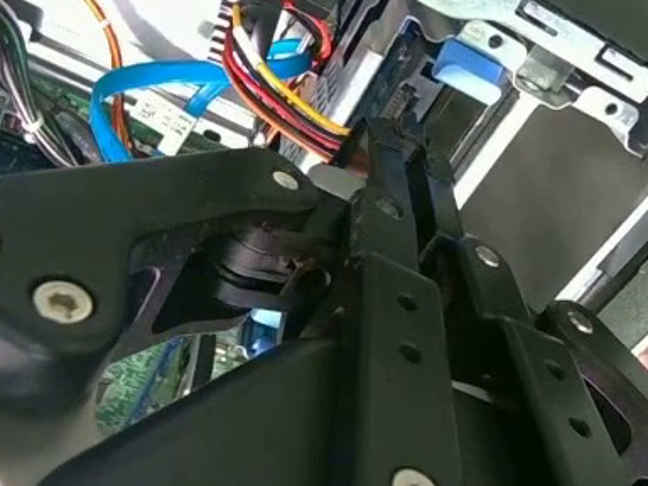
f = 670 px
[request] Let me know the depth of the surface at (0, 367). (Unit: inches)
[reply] Around 2.6 inches
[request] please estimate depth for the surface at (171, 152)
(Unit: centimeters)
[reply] Around 27.9 centimeters
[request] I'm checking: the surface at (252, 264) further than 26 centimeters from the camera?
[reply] No
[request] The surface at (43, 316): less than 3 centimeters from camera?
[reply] No
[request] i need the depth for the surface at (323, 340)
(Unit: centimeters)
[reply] Around 8.9 centimeters
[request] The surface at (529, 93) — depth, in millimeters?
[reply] Around 163 millimeters
